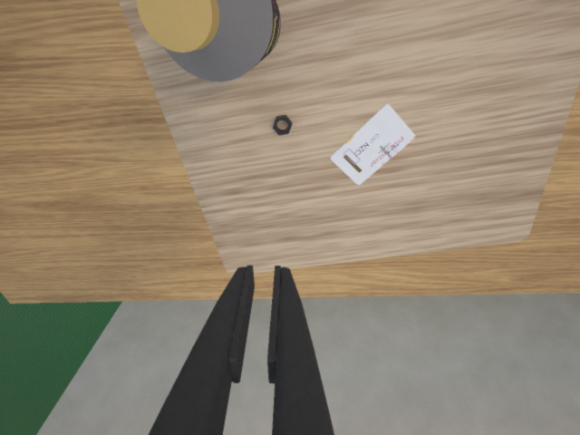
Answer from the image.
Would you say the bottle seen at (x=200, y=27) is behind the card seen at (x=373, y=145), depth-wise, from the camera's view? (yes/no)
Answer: No.
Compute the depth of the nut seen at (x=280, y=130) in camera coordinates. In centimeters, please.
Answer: Approximately 32.6 centimeters.
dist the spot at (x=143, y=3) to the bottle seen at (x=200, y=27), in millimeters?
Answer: Approximately 23 millimeters.
